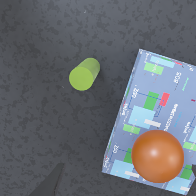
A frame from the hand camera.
12 centimetres — is the box at x=172, y=110 closer than that to the camera?
Answer:
Nope
Which one is more distant from the lens: the point at x=170, y=34 or the cylinder at x=84, y=74?
Answer:
The point at x=170, y=34
How far back from the lens is the ball at x=158, y=156?
Answer:
23.5 centimetres
